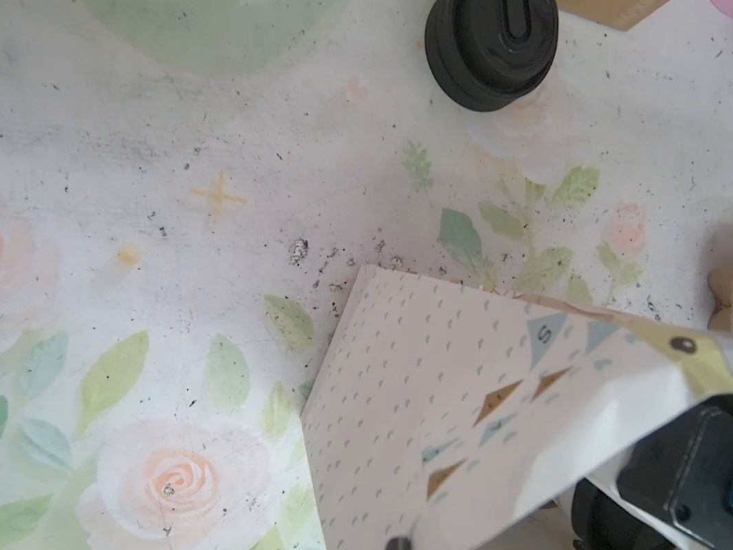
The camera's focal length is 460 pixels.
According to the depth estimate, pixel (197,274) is 12.2in from the camera.
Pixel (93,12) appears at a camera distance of 11.9in.
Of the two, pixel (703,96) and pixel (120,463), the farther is pixel (703,96).
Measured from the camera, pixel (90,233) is 11.7in away.
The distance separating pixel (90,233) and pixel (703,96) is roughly 20.0in.
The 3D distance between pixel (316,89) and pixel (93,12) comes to 5.2in.
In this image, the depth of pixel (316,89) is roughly 13.0in.
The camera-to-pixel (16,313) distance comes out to 11.4in.
